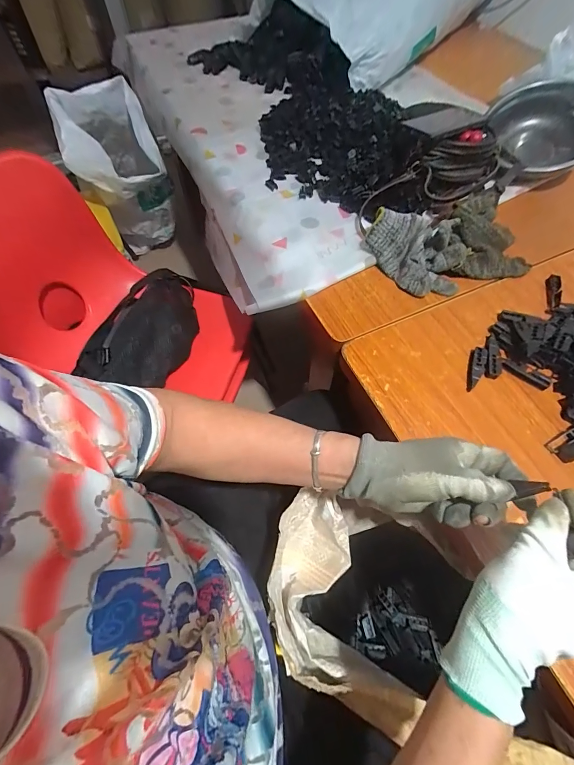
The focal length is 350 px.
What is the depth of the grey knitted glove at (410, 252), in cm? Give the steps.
Endpoints: (368, 251), (470, 252)
Actual size ~ 15.4 cm
Size in the image = sqrt((470 - 368)**2 + (252 - 251)**2) = 102 px
Depth = focal length * actual size / size in the image = 350 * 15.4 / 102 = 52.8 cm
